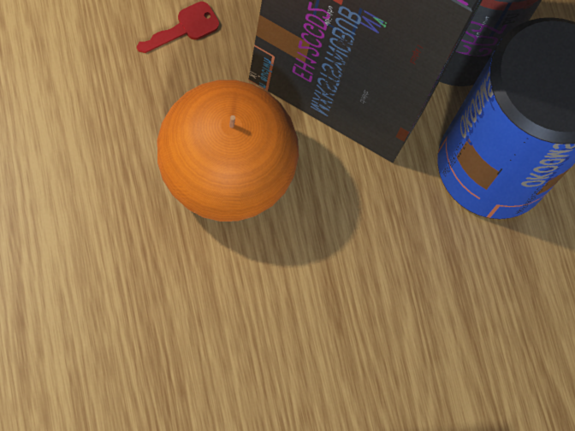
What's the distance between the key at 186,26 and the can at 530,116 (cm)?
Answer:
The distance of the key at 186,26 from the can at 530,116 is about 22.3 centimetres.
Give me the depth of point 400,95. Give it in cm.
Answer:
Point 400,95 appears at a camera distance of 59.7 centimetres.
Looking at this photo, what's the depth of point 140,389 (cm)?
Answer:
Measured from the camera, point 140,389 is 61.7 centimetres away.
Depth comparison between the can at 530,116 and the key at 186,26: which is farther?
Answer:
In this photo, of the can at 530,116 and the key at 186,26, the more distant one is the key.
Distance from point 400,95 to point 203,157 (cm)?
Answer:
Taking depth into account, point 203,157 and point 400,95 are 10.4 centimetres apart.
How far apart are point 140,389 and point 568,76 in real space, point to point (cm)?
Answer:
The distance from point 140,389 to point 568,76 is 26.7 centimetres.
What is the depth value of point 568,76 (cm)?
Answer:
In camera coordinates, point 568,76 has a depth of 56.3 centimetres.
